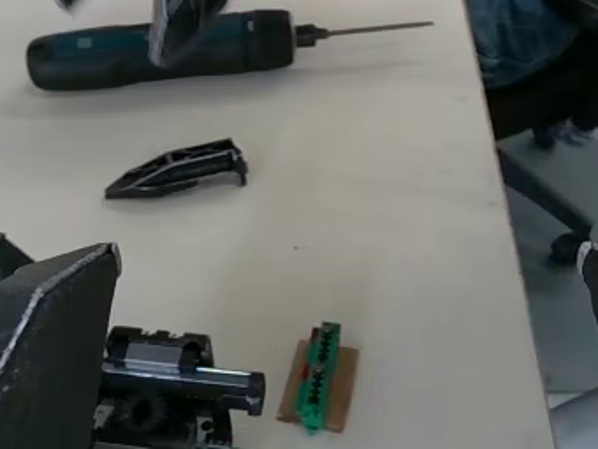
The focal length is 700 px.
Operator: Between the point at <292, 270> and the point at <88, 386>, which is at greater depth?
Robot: It's the point at <292, 270>.
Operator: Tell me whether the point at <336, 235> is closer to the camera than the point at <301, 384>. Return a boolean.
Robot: false
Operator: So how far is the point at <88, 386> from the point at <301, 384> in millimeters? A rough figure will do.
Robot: About 208 millimeters.
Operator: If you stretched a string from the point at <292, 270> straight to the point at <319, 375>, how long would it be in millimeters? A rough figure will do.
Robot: approx 68 millimeters
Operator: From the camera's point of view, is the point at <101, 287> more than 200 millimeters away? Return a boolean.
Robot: false
